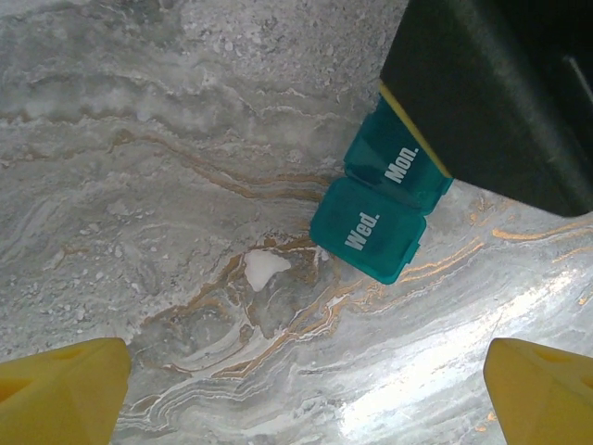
[request] Is the spot at pixel (171, 210) further back in the scene than the spot at pixel (553, 171)? Reply YES or NO.
[reply] YES
[request] What's the distance from my viewpoint to the spot at pixel (536, 341)? Tell me briefly.
[reply] Around 16.3 centimeters.
[request] Between the spot at pixel (191, 34) and the spot at pixel (365, 430), what's the distance? Tell me briefly.
[reply] Looks like 20.3 centimeters.
[request] I want to know how far the spot at pixel (397, 360) is from the camera. Tell me briefly.
[reply] It's 16.9 centimeters away.
